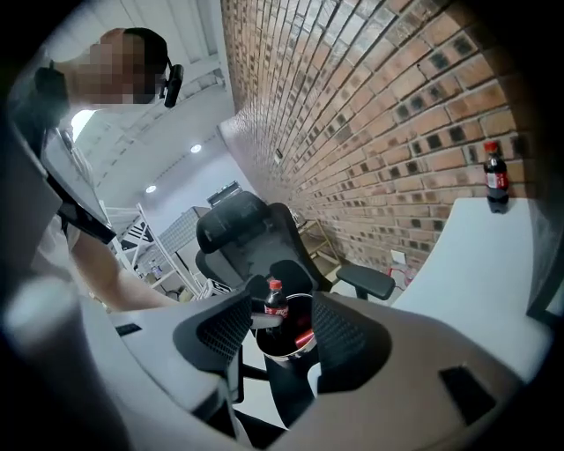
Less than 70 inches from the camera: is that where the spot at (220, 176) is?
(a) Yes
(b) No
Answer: (b) No
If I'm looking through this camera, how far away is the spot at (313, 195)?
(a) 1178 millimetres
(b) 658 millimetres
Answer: (a) 1178 millimetres
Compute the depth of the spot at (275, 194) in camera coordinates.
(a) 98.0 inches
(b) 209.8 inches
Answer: (a) 98.0 inches
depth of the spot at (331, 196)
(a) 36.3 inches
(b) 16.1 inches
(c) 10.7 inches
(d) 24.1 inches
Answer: (a) 36.3 inches
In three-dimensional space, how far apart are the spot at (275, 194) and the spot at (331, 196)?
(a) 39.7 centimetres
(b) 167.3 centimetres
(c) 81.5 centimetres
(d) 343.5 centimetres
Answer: (b) 167.3 centimetres
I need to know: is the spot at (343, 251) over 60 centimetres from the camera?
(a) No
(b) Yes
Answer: (b) Yes
